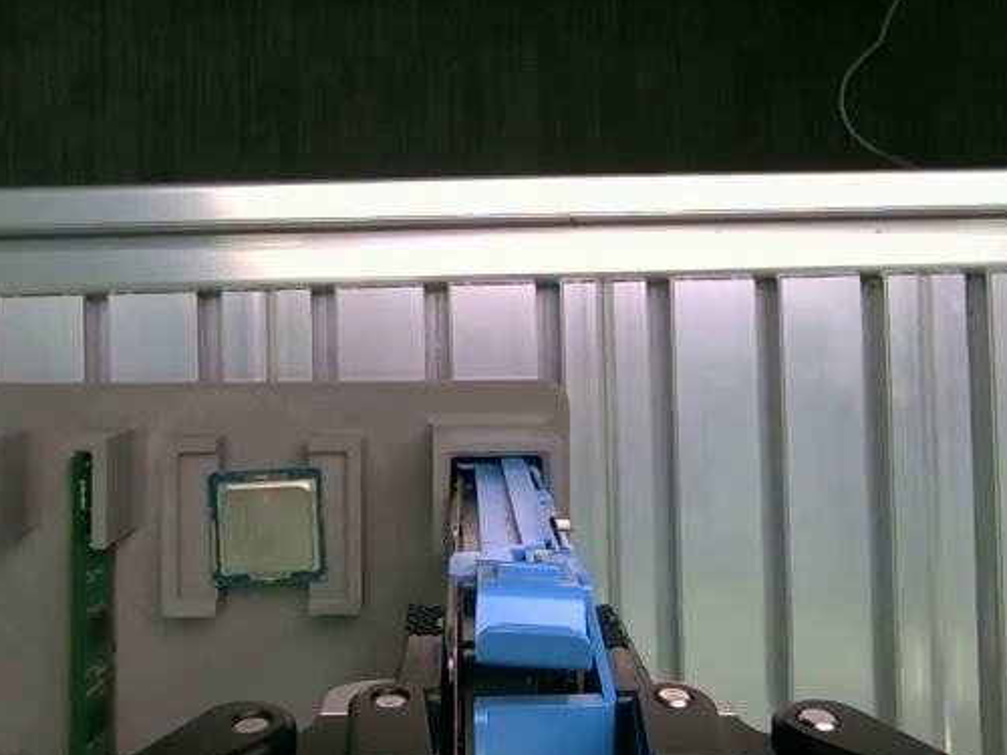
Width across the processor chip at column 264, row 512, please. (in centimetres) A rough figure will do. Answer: 4 cm
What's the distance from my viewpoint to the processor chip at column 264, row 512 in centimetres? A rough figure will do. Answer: 26 cm
